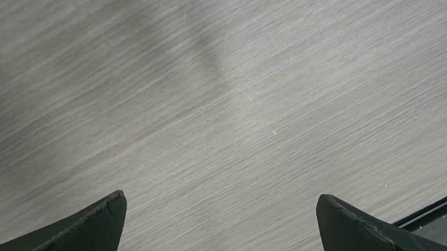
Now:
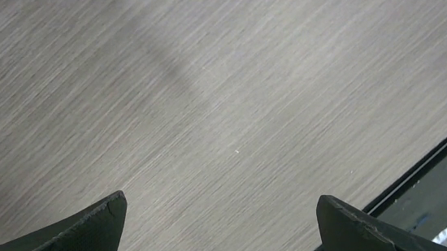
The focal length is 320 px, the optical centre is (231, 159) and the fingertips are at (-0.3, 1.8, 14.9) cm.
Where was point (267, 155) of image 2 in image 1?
[305, 145]
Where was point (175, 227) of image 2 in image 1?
[187, 200]
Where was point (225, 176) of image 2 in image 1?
[254, 157]
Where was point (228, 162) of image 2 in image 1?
[261, 142]
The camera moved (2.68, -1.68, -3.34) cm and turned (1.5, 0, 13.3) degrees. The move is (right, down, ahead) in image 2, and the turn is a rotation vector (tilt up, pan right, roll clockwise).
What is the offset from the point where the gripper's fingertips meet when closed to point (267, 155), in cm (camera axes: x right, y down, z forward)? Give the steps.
Match in image 1: (305, 145)
Lens distortion: small
Without the rotation = (305, 145) rotated by (-1.5, 0, -13.3) degrees = (301, 137)
Shift in x = 301 − 267 = 34 px
Pixels from centre = 301 − 231 = 70 px
Depth = (focal length × move right − pixels from centre × move ahead) / shift = (320 × 2.68 − 70 × (-3.34)) / 34 = (857.6 − (-233.8)) / 34 = 1091.4 / 34 = 32.1 cm
Right of the camera = (x − centre x) × depth / focal length = (267 − 231) × 32.1 / 320 = 3.6 cm
Down from the camera = (y − centre y) × depth / focal length = (155 − 159) × 32.1 / 320 = -0.4 cm
Offset = (right, down, depth) − fingertips = (3.6, -0.4, 32.1) − (-0.3, 1.8, 14.9) = (3.9, -2.2, 17.2) cm
Is that point where the fingertips would close? no
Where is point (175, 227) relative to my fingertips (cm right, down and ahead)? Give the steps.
Match in image 1: (187, 200)
Lens distortion: small
Without the rotation = (187, 200) rotated by (-1.5, 0, -13.3) degrees = (198, 218)
Shift in x = 198 − 175 = 23 px
Pixels from centre = 198 − 231 = -33 px
Depth = (focal length × move right − pixels from centre × move ahead) / shift = (320 × 2.68 − (-33) × (-3.34)) / 23 = (857.6 − 110.22) / 23 = 747.38 / 23 = 32.5 cm
Right of the camera = (x − centre x) × depth / focal length = (175 − 231) × 32.5 / 320 = -5.7 cm
Down from the camera = (y − centre y) × depth / focal length = (227 − 159) × 32.5 / 320 = 6.9 cm
Offset = (right, down, depth) − fingertips = (-5.7, 6.9, 32.5) − (-0.3, 1.8, 14.9) = (-5.4, 5.1, 17.6) cm
Is that point where the fingertips would close? no
